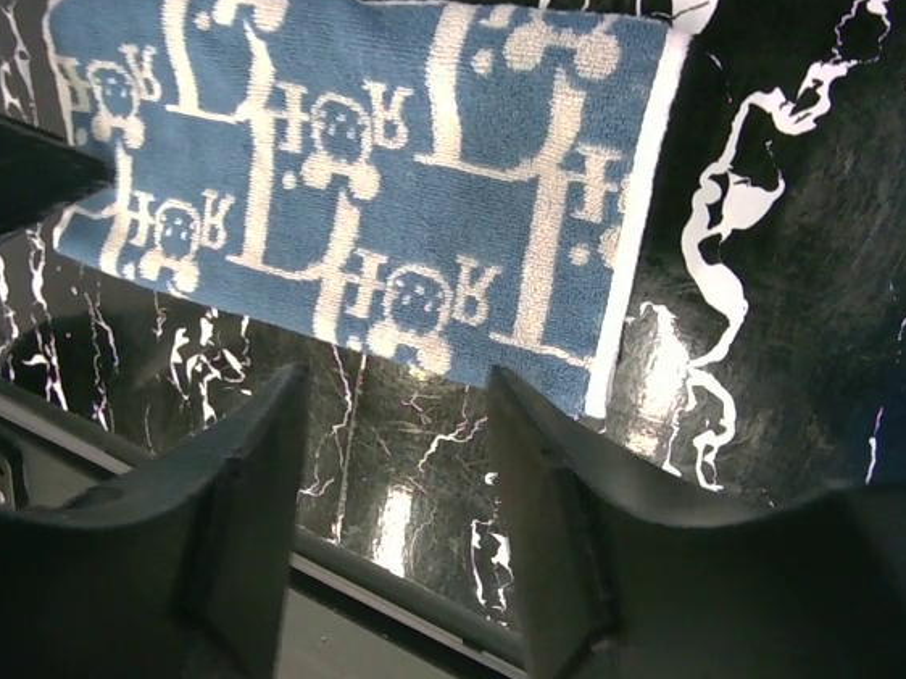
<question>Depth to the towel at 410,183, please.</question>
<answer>21.8 cm</answer>
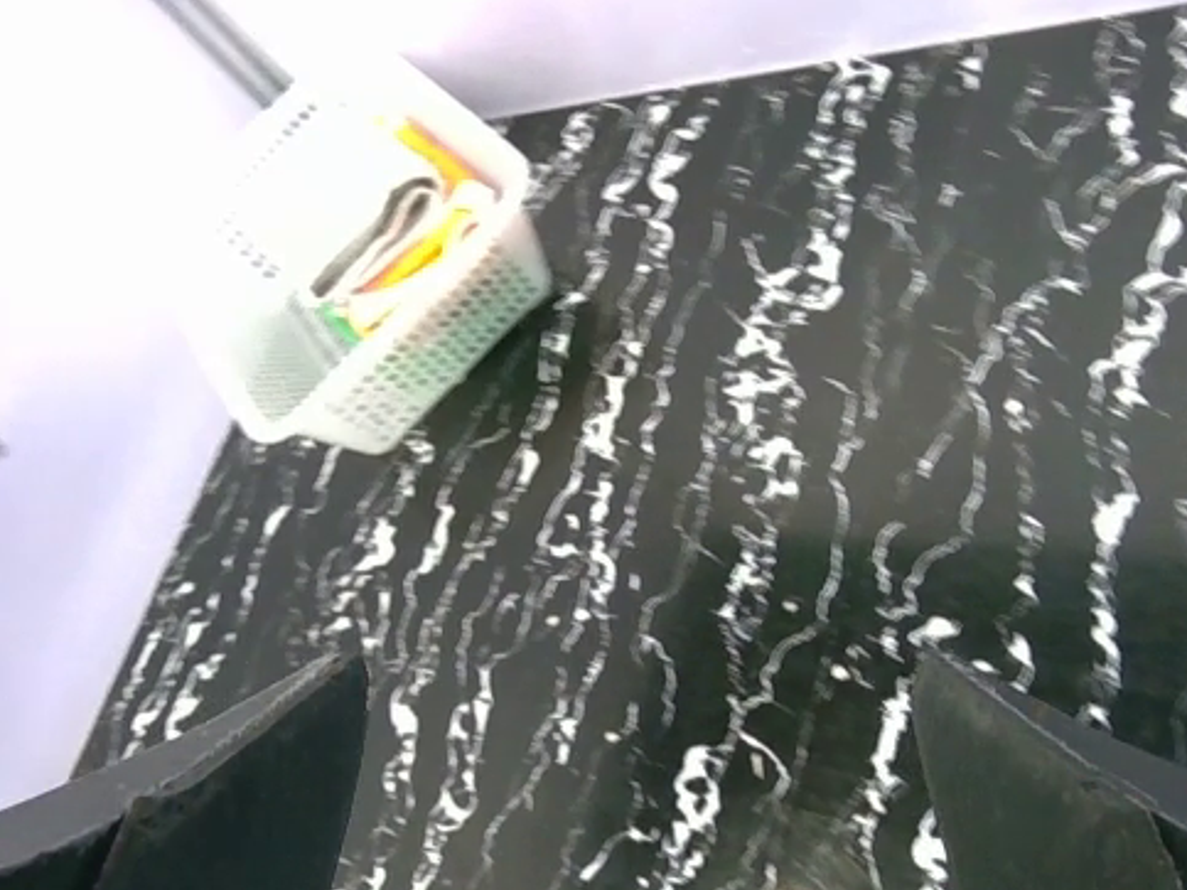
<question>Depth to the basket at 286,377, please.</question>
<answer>76.1 cm</answer>
